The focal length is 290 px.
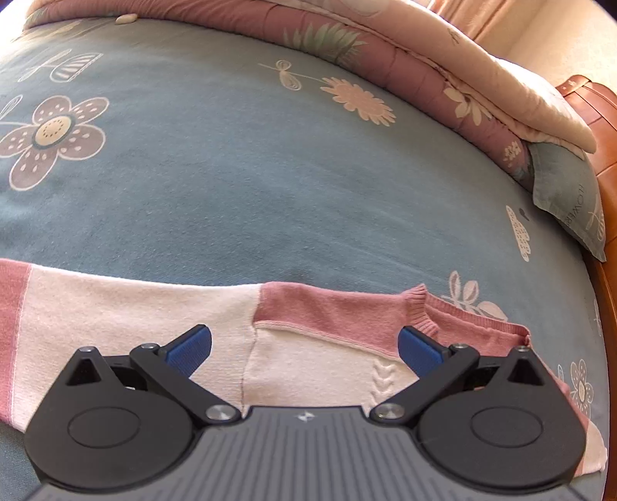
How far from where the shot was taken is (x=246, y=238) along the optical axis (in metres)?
0.232

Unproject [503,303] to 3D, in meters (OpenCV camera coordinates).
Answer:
(0.267, 0.058, 0.318)

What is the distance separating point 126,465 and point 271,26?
675mm

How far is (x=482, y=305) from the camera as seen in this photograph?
11.82 inches

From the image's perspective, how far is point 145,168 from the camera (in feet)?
0.755

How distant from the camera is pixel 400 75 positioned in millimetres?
499

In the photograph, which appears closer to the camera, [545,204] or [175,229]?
[175,229]

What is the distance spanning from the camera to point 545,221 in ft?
1.827

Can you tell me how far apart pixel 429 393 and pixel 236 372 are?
0.458 ft

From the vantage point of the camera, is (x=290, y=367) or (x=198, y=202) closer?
(x=290, y=367)

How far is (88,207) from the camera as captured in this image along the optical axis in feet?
0.631

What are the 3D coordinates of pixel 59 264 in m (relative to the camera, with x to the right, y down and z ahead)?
(-0.189, 0.003, 0.162)

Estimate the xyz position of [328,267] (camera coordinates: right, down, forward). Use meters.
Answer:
(0.021, 0.006, 0.250)

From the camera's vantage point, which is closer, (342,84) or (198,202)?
(198,202)

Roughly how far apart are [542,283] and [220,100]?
0.610 meters

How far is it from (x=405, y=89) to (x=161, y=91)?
490 millimetres

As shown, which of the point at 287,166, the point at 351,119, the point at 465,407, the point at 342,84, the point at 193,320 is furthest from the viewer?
the point at 342,84

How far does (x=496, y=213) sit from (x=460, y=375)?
1.605 ft

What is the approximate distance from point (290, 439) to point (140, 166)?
0.266m

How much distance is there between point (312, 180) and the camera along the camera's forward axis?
0.296 meters

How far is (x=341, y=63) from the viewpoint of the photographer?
1.660 ft

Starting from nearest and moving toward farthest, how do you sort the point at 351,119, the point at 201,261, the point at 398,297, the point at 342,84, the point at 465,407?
the point at 465,407
the point at 201,261
the point at 398,297
the point at 351,119
the point at 342,84

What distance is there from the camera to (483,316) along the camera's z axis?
11.49 inches
